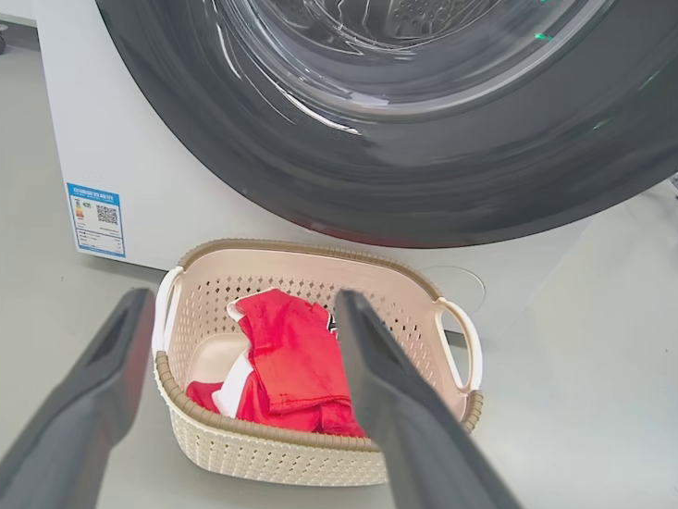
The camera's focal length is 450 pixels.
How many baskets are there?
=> There is one basket.
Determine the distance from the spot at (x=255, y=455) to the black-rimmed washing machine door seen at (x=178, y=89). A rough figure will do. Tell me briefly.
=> approx 29cm
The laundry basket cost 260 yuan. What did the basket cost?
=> 260 yuan.
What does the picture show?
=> A gripper is positioned over a laundry basket of red and white clothing in front of a white washing machine.
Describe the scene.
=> A beige plastic basket with white handles sits on a grey floor, holding red and white fabric. Behind it stands a white front-loading machine with a large dark round door rim and a blue and white label. Two dark gripper fingers reach in from the bottom of the view.
